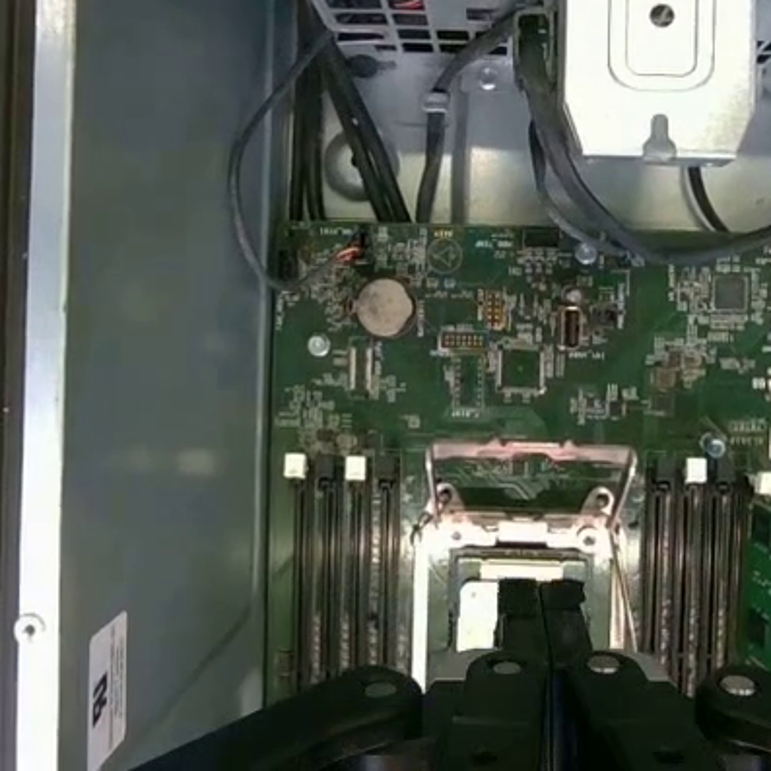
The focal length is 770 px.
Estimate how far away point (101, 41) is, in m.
0.144
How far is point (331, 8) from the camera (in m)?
0.239
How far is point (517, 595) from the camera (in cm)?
14.6
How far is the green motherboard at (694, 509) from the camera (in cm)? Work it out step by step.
True size ≈ 13.5 cm
Opposite edges: (694, 268), (694, 647)
Apparent size = 647 - 268 = 379 px
Distance = focal length * true size / apparent size = 770 * 13.5 / 379 = 27.4 cm
